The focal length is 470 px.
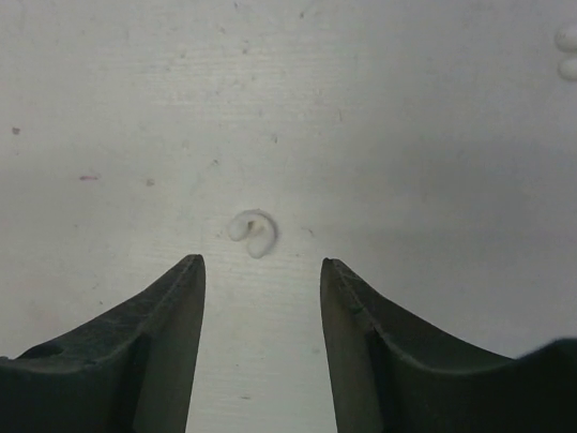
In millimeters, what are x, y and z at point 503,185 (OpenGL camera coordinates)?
(117, 17, -258)

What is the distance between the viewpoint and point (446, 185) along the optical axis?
0.856ft

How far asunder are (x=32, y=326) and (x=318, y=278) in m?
0.200

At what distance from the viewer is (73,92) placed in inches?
10.88

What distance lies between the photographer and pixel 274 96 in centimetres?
26.3

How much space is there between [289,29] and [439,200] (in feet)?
0.415

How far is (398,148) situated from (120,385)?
8.85 inches

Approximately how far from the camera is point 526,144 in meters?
0.252

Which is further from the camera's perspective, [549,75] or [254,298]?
[254,298]

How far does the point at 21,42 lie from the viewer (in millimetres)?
274

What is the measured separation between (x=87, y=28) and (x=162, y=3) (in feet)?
0.160

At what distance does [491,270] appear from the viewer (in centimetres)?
26.7

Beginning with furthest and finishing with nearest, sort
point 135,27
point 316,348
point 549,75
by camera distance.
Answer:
point 316,348, point 135,27, point 549,75

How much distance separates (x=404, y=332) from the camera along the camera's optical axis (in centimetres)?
8.7

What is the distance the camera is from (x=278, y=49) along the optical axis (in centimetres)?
25.8

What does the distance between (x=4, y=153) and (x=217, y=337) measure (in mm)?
180

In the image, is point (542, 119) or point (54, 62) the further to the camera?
point (54, 62)

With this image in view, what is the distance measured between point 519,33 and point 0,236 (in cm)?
33.5

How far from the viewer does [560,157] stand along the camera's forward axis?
0.825ft

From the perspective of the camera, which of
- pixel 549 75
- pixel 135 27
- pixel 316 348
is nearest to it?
pixel 549 75

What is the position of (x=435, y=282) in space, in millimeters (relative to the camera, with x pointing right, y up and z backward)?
(85, -38, -272)

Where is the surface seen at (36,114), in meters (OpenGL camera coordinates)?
(-0.157, 0.064, -0.282)

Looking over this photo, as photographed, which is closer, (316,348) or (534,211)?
(534,211)
